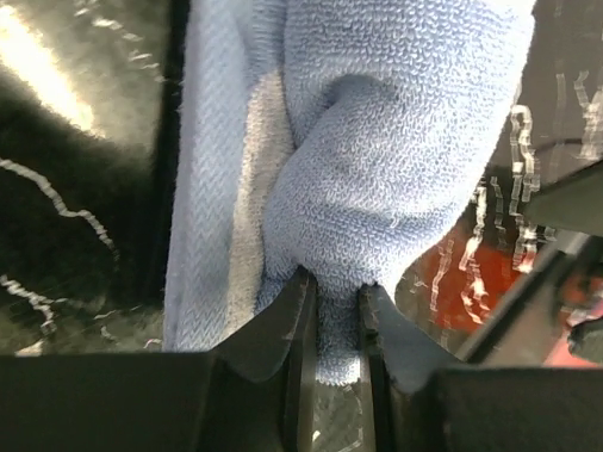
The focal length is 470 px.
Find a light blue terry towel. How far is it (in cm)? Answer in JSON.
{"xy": [355, 62], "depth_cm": 11.5}
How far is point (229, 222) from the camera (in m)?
0.132
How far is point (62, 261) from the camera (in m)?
0.118
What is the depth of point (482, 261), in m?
0.290
